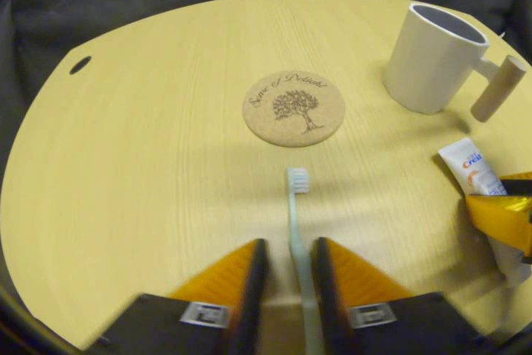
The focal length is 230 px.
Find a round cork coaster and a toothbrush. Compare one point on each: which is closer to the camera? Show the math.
Round cork coaster: pixel (293, 101), depth ~ 22.2 cm
Toothbrush: pixel (296, 174), depth ~ 18.5 cm
Compare the depths: 18.5 < 22.2
Closer to the camera: toothbrush
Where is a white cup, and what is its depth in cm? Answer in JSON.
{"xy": [441, 46], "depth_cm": 15.0}
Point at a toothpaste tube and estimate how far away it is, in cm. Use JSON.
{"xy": [480, 184], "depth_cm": 15.9}
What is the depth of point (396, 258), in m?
0.150
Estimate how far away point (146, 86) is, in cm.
25.3
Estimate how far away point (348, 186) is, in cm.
18.2
